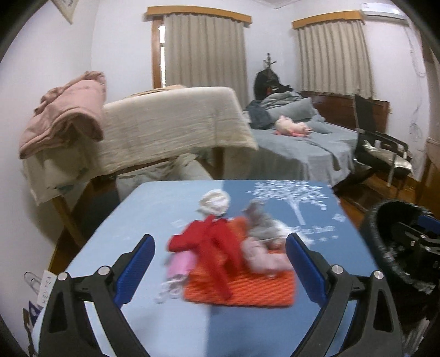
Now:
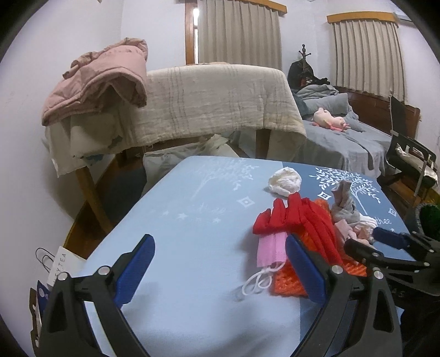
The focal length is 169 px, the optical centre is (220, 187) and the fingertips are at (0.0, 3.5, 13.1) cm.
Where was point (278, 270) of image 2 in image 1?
[182, 281]
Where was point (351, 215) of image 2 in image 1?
[263, 232]
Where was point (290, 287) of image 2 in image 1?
[196, 295]
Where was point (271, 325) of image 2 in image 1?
[181, 325]
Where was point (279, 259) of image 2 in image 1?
[180, 272]
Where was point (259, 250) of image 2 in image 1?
[172, 265]
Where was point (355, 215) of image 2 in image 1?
[270, 232]
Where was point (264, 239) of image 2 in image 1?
[177, 256]
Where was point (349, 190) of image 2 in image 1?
[259, 208]
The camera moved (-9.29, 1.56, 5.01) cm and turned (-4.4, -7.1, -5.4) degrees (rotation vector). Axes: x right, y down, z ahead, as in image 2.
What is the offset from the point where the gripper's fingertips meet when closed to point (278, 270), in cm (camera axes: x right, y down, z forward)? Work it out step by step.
Match in image 1: (182, 281)
Lens distortion: too large to triangulate
Depth by eye: about 15.8 cm
Right of the camera: about 6.2 cm
Down from the camera: about 9.0 cm
Offset = (right, down, depth) - fingertips = (6.2, 9.0, 15.8) - (0.0, 3.5, 13.1) = (6.2, 5.5, 2.7) cm
Would the fingertips close on that exact spot? no
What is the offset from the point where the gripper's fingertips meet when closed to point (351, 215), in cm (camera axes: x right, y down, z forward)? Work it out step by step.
Match in image 1: (263, 232)
Lens distortion: too large to triangulate
Depth by eye: about 17.6 cm
Right of the camera: about 17.8 cm
Down from the camera: about 3.9 cm
Offset = (right, down, depth) - fingertips = (17.8, 3.9, 17.6) - (0.0, 3.5, 13.1) = (17.8, 0.4, 4.5) cm
Would the fingertips close on that exact spot? no
